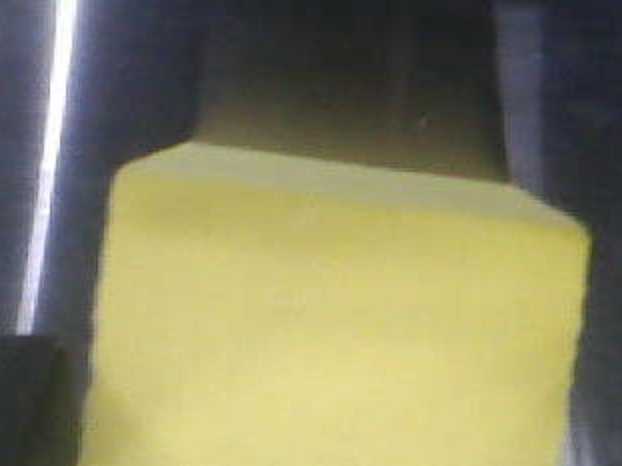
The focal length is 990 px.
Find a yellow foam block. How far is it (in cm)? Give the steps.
Location: (329, 399)
Endpoints: (94, 386), (559, 449)
Size in pixels = sqrt((559 - 94)**2 + (449 - 386)**2) = 469 px
Real size ~ 5.1 cm
Distance from the camera = focal length * real size / size in pixels = 990 * 5.1 / 469 = 10.8 cm
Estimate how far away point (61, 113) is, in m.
0.185
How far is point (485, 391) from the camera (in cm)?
10.7
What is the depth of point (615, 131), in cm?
18.7
